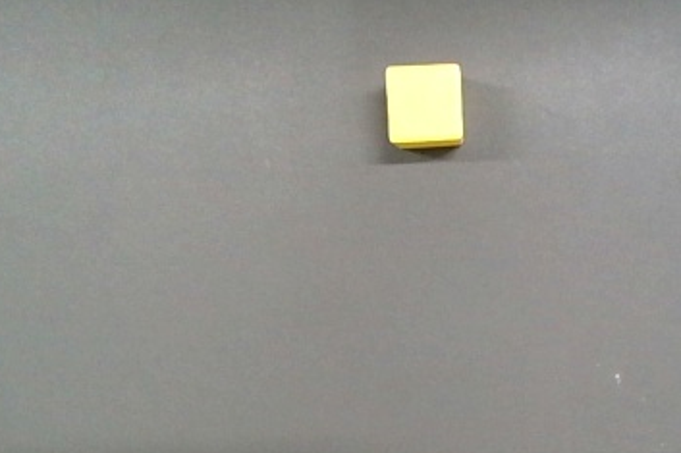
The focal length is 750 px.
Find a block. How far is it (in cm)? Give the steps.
Pixel: (425, 105)
Edges: (423, 65), (426, 150)
Apparent size = √((426 − 423)² + (150 − 65)²) = 85 px
True size ≈ 5.5 cm
Distance = focal length × true size / apparent size = 750 × 5.5 / 85 = 48.5 cm
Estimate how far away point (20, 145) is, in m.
0.559
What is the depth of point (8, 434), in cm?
59.3
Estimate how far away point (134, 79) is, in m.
0.550
